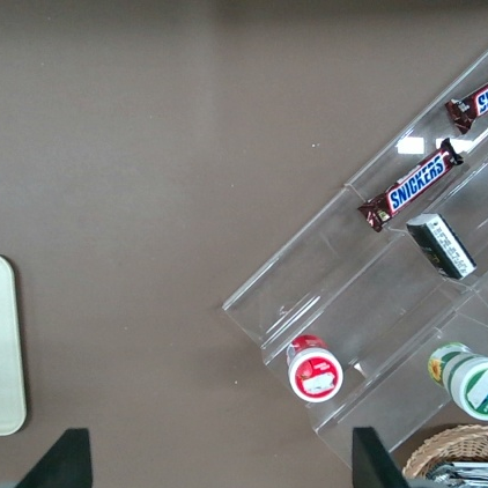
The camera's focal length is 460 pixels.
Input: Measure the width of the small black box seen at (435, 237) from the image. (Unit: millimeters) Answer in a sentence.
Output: The width across the small black box seen at (435, 237) works out to 37 millimeters.
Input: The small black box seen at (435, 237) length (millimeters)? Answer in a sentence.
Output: The object referred to as the small black box seen at (435, 237) is roughly 78 millimeters long.
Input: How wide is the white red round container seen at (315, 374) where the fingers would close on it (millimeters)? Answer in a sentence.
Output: For the white red round container seen at (315, 374), the width is 50 millimeters.
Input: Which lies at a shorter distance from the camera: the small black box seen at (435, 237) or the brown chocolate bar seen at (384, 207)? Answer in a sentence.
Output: In the depth comparison of the small black box seen at (435, 237) and the brown chocolate bar seen at (384, 207), the closer one is the small black box.
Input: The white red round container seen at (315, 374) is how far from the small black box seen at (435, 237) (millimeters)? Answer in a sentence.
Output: The small black box seen at (435, 237) and the white red round container seen at (315, 374) sit about 179 millimeters from each other.
